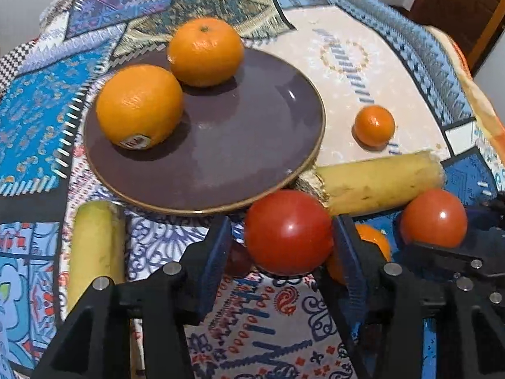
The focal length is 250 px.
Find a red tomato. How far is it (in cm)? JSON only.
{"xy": [288, 232], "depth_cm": 11.2}
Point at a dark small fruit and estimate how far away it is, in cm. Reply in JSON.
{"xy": [238, 260], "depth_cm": 13.0}
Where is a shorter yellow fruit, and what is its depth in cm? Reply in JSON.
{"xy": [96, 248], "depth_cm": 9.7}
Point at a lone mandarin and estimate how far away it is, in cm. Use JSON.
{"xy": [374, 127], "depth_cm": 18.9}
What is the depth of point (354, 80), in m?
0.245
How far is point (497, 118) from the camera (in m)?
0.257
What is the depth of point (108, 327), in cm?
4.5
